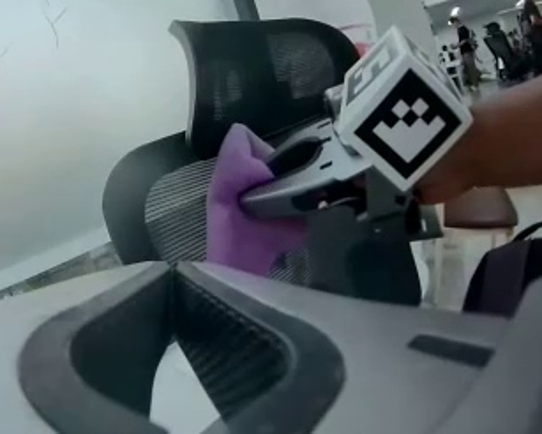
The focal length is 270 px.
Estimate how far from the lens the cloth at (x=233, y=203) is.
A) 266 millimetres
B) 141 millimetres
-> A
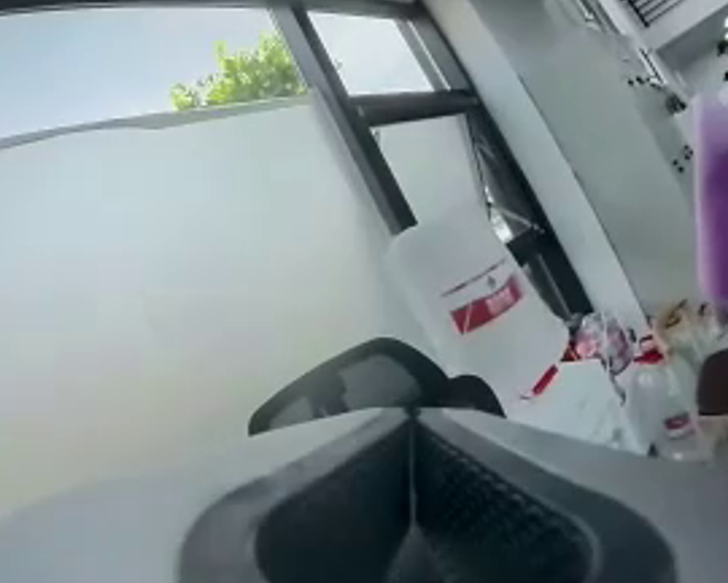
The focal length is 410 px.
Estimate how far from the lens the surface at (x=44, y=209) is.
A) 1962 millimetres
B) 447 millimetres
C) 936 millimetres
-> C
